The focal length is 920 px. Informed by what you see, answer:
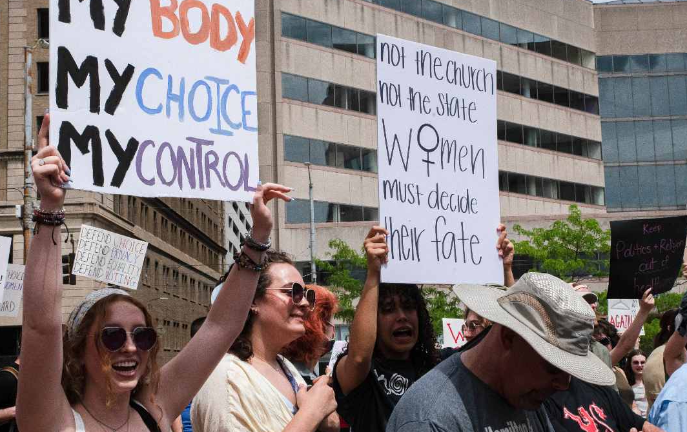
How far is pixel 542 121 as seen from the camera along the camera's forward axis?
2312 inches

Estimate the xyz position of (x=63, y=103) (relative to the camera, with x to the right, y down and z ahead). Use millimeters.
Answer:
(-1217, -490, 4015)

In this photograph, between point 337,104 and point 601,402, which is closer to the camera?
point 601,402

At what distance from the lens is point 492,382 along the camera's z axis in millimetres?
2942

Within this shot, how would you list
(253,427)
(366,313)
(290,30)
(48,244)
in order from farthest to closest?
(290,30)
(366,313)
(253,427)
(48,244)

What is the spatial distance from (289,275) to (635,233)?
5.36 metres

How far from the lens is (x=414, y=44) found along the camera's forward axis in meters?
5.47

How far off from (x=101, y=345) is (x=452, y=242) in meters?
2.67

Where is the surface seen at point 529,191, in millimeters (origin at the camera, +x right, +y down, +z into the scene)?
(11611, -1509, 57541)

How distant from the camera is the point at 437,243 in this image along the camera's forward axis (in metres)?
5.26

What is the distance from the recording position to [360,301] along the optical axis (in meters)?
4.51

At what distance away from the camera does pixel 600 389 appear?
3923 millimetres

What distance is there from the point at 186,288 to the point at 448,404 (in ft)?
241

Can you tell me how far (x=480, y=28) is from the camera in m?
57.2

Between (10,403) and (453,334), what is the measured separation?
752 centimetres

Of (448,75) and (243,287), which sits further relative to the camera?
(448,75)

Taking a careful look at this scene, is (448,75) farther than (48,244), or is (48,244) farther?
(448,75)

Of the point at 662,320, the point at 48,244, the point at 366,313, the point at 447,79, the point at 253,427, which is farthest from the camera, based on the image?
the point at 662,320

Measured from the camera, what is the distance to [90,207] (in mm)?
48566

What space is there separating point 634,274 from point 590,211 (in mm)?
53820

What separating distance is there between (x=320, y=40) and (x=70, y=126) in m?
47.0

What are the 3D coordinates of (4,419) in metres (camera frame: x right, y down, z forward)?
(-2.43, 1.46, 6.59)

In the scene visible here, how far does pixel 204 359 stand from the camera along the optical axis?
11.3 feet
